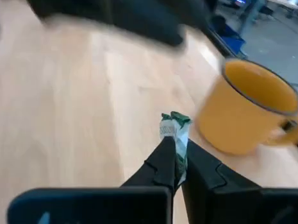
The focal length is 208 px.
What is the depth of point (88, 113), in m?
0.268
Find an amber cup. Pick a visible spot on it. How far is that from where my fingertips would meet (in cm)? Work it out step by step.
Where the fingertips would meet: at (174, 144), depth: about 10.9 cm
Amber cup: at (248, 110), depth: about 23.5 cm
Ahead = object depth - fingertip depth = 23.5 - 10.9 = 12.6 cm
Right of the fingertips: about 9.6 cm
Down from the fingertips: about -1.8 cm
Straight-line distance = sqrt(ahead^2 + right^2 + down^2) = sqrt(12.6^2 + 9.6^2 + (-1.8)^2) = 15.9 cm
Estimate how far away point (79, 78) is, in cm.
31.2
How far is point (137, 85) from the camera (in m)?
0.341
